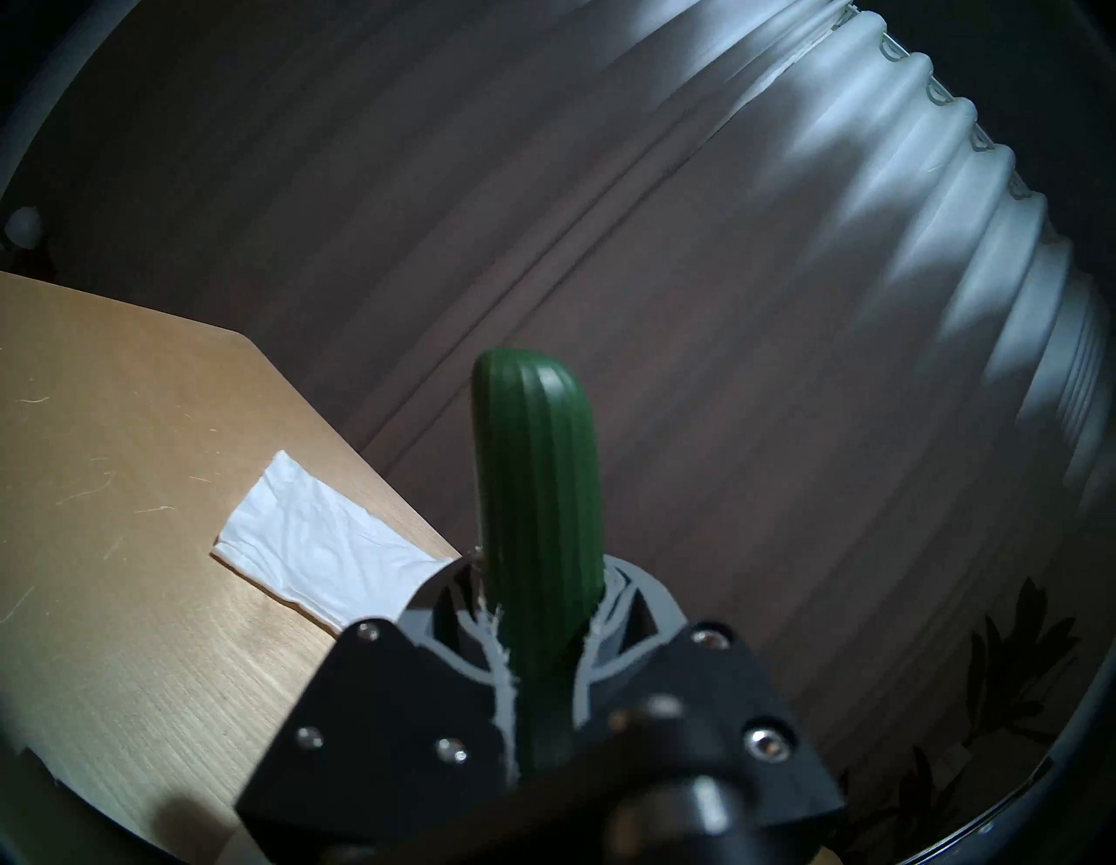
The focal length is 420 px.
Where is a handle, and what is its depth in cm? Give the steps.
Location: (537, 512)
Edges: (529, 352), (550, 675)
Apparent span = sqrt((550 - 529)**2 + (675 - 352)**2) = 324 px
Real span ~ 7.1 cm
Distance from the camera = focal length * real span / apparent span = 420 * 7.1 / 324 = 9.2 cm
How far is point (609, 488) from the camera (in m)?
1.088
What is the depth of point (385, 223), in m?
1.056
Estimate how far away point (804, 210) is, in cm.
107.6
